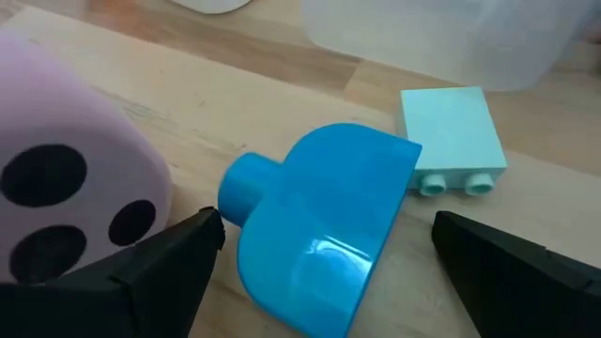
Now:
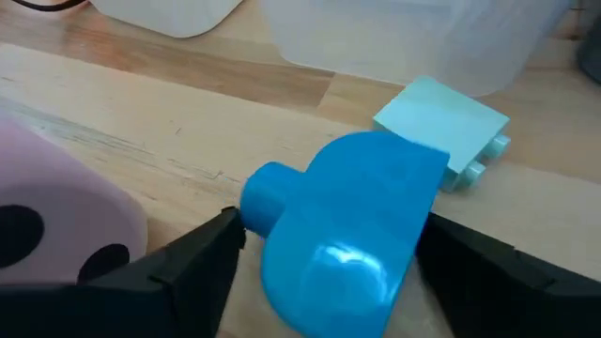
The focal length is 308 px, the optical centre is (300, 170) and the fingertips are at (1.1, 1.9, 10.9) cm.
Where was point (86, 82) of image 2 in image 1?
[111, 49]
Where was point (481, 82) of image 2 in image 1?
[505, 79]
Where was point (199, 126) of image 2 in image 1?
[224, 100]
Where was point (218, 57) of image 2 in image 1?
[246, 35]
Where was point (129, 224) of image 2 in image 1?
[159, 184]
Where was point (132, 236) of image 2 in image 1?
[161, 197]
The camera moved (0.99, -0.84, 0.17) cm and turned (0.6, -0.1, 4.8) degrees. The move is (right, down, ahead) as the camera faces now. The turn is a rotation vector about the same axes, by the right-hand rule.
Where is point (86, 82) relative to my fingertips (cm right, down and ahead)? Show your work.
Same point in image 1: (111, 49)
Lens distortion: small
Without the rotation = (111, 49) rotated by (-0.6, 0.1, -4.8) degrees = (103, 69)
Disparity in x = 103 - 86 = 17 px
Pixels from centre = 103 - 300 = -197 px
Depth = (focal length × move right - pixels from centre × move ahead) / disparity = (308 × 0.99 - (-197) × 0.17) / 17 = (304.92 - (-33.49)) / 17 = 338.41 / 17 = 19.9 cm
Right of the camera ≈ -14.0 cm
Down from the camera ≈ -5.8 cm
Offset = (right, down, depth) - fingertips = (-14.0, -5.8, 19.9) - (1.1, 1.9, 10.9) = (-15.1, -7.7, 9.0) cm
Is that point where the fingertips would close? no
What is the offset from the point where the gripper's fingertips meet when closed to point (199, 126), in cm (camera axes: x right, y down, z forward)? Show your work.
Same point in image 1: (224, 100)
Lens distortion: small
Without the rotation = (224, 100) rotated by (-0.6, 0.1, -4.8) degrees = (219, 110)
Disparity in x = 219 - 199 = 20 px
Pixels from centre = 219 - 300 = -81 px
Depth = (focal length × move right - pixels from centre × move ahead) / disparity = (308 × 0.99 - (-81) × 0.17) / 20 = (304.92 - (-13.77)) / 20 = 318.69 / 20 = 15.9 cm
Right of the camera = (x - centre x) × depth / focal length = (199 - 300) × 15.9 / 308 = -5.2 cm
Down from the camera = (y - centre y) × depth / focal length = (126 - 170) × 15.9 / 308 = -2.3 cm
Offset = (right, down, depth) - fingertips = (-5.2, -2.3, 15.9) - (1.1, 1.9, 10.9) = (-6.3, -4.2, 5.0) cm
Is that point where the fingertips would close? no
